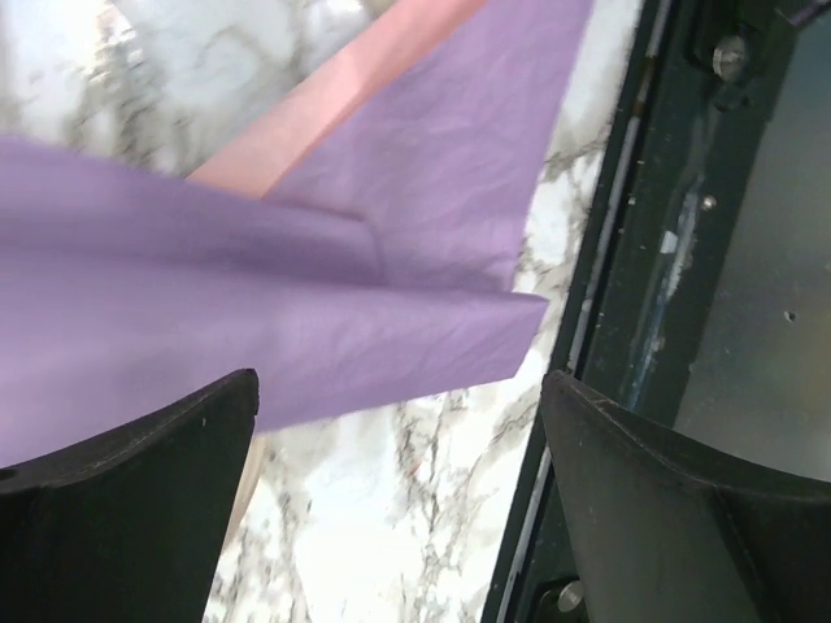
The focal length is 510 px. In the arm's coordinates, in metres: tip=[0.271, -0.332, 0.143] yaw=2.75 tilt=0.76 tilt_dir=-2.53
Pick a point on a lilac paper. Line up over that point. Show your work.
Lilac paper: pixel (148, 286)
Spot straight below the gripper: (328, 325)
Error right in the picture: about -0.063 m
Error up in the picture: about 0.022 m
Picture right, in the arm's axes = (cos(yaw), sin(yaw)) = (cos(2.75), sin(2.75)) = (-0.924, 0.382)
Picture up, in the arm's axes = (-sin(yaw), cos(yaw)) = (-0.382, -0.924)
Move = error right * picture right + error up * picture up = -0.063 * (-0.924, 0.382) + 0.022 * (-0.382, -0.924) = (0.050, -0.044) m
Target = tip + move = (0.271, -0.332) + (0.050, -0.044) = (0.321, -0.376) m
Distance to move = sqrt(0.050^2 + (-0.044)^2) = 0.067 m
Lined up to begin with (within 0.02 m)? 0.067 >= 0.02, so no
